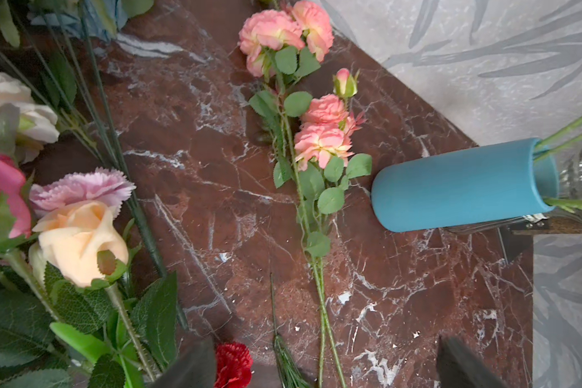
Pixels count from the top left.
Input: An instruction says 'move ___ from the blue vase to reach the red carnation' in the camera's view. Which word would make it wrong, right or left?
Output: Right.
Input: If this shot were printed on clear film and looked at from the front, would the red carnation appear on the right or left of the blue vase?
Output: Left.
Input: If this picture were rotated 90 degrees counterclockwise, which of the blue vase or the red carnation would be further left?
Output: The blue vase.
